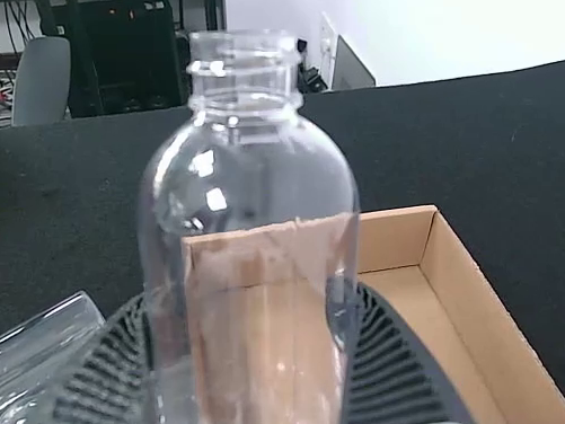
**Depth estimate for pixel x=462, y=203, please. A rough figure will do.**
I'd estimate 15 inches.

**does pixel x=133, y=129 sit closer to the lens than pixel x=67, y=306 does**
no

**Would you say pixel x=49, y=321 sits under 30 inches away from the camera?**
yes

**Looking at this photo, what's the depth of pixel x=450, y=67? A rough figure will do.**
Approximately 32 inches.

